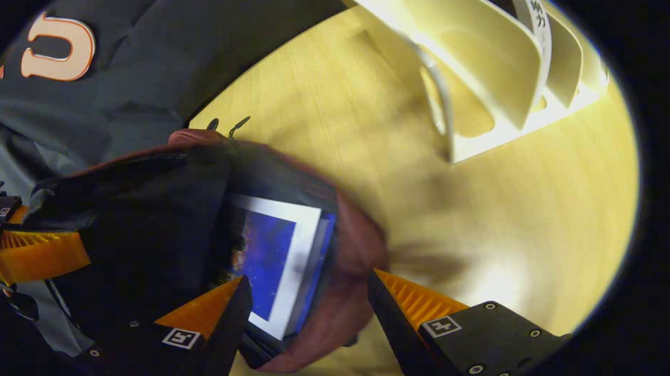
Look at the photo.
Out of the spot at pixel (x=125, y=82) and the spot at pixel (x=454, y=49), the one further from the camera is the spot at pixel (x=125, y=82).
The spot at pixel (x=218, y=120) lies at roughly 43.1 centimetres from the camera.
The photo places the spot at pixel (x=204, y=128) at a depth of 45.8 centimetres.
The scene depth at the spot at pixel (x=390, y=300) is 10.7 centimetres.
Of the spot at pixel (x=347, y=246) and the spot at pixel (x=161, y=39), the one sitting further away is the spot at pixel (x=161, y=39).
